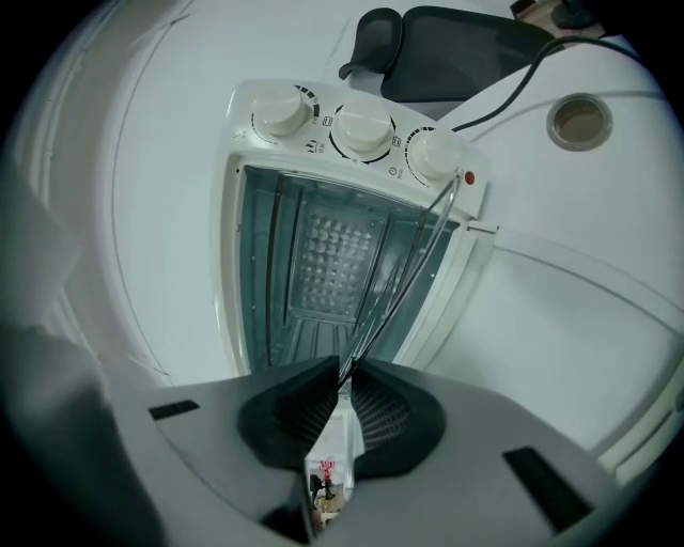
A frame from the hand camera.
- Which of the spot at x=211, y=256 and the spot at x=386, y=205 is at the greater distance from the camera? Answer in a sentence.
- I think the spot at x=386, y=205.
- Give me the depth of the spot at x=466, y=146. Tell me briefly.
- 10.4 centimeters.
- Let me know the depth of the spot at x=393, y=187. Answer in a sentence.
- I'd estimate 12.3 centimeters.
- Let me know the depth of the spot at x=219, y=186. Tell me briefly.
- 10.5 centimeters.
